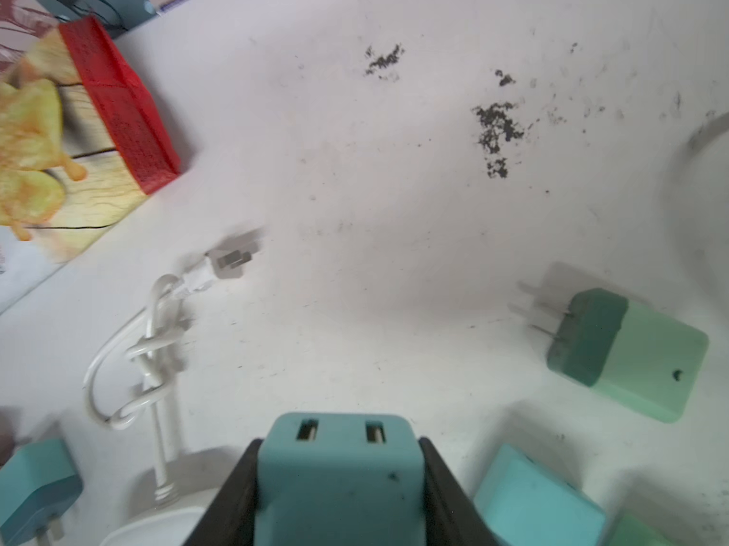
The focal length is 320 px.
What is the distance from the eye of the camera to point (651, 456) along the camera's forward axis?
0.529 ft

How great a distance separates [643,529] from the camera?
0.473 feet

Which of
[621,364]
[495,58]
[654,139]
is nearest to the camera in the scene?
[621,364]

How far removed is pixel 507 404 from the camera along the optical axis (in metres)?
0.175

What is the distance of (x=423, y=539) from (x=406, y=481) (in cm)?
1.3

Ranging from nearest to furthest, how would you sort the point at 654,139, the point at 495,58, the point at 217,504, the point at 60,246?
the point at 217,504
the point at 654,139
the point at 495,58
the point at 60,246

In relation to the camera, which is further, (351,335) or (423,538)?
(351,335)

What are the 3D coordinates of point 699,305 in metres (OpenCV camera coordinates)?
(0.161, 0.015, 0.168)

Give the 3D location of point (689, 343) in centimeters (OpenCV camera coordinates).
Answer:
(13.4, 2.7, 14.5)

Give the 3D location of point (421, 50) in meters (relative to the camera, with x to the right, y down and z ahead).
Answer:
(0.038, -0.142, 0.222)

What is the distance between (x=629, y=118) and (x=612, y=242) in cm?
6.8

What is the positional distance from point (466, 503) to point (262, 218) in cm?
19.7

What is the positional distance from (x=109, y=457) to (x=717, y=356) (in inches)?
14.06

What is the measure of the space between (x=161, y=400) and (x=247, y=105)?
213mm

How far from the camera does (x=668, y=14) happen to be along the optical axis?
7.67 inches

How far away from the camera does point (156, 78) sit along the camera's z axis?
0.268m

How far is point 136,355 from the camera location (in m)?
0.188

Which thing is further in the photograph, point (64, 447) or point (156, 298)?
point (64, 447)

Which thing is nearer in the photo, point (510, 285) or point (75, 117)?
point (510, 285)

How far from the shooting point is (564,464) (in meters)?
0.167

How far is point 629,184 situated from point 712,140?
0.140ft

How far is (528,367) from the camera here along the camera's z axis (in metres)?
0.177

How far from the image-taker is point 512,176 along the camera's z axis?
0.196 metres
